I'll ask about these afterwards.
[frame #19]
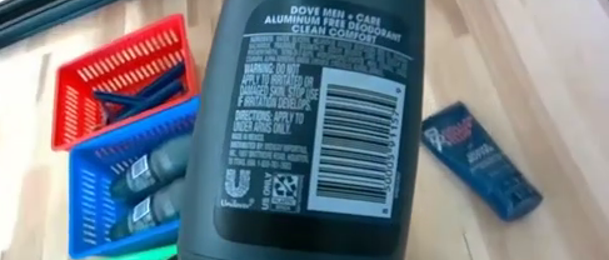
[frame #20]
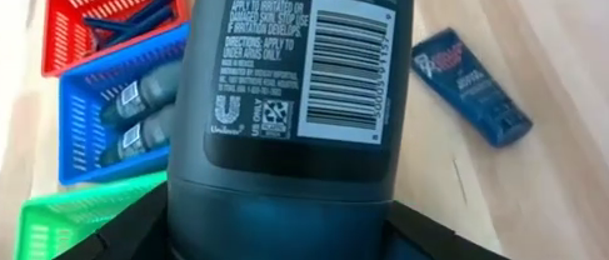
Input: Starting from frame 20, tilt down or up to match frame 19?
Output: Up.
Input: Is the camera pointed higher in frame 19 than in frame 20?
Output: Yes.
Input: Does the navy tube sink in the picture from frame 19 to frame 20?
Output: No.
